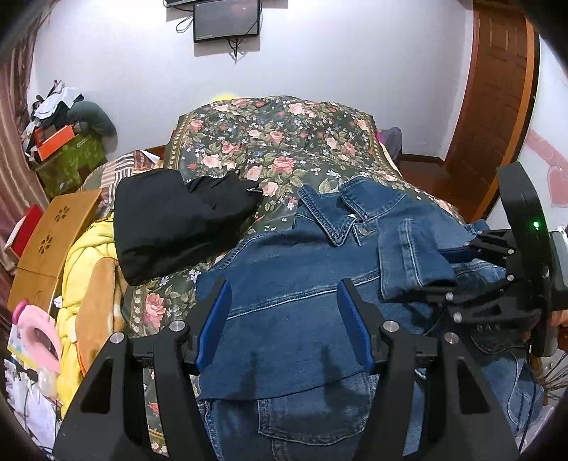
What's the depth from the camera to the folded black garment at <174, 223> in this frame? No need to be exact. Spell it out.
three hundred twelve millimetres
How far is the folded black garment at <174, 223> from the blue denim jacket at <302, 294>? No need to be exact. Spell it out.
two hundred twenty-one millimetres
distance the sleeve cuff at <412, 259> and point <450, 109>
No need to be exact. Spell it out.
two thousand two hundred seventy-five millimetres
